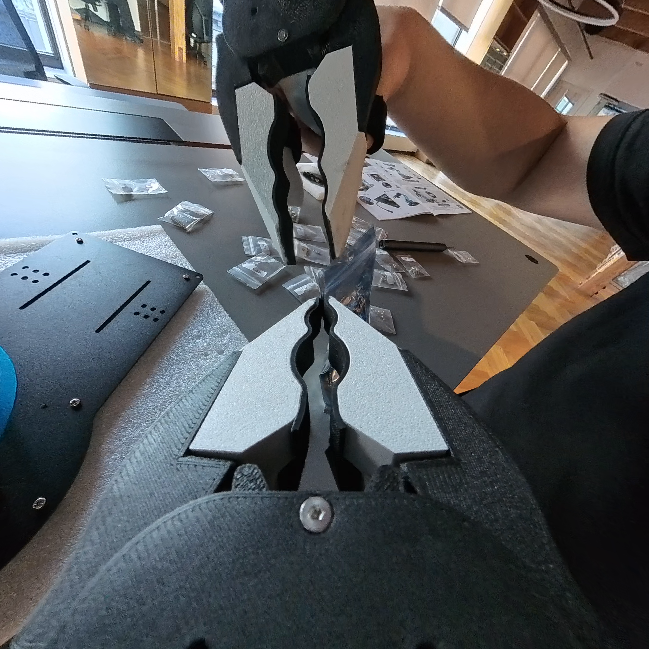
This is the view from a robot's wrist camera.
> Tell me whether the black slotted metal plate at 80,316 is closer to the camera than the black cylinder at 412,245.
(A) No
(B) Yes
B
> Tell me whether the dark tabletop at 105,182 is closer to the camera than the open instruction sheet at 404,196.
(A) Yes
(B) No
A
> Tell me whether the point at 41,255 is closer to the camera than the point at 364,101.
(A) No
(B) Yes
A
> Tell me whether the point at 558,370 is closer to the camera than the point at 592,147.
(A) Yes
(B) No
A
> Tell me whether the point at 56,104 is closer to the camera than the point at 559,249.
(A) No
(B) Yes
B
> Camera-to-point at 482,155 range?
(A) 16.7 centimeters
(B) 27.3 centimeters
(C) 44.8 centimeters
B
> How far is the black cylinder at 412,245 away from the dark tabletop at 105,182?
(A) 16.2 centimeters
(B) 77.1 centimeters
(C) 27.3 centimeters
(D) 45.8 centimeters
D
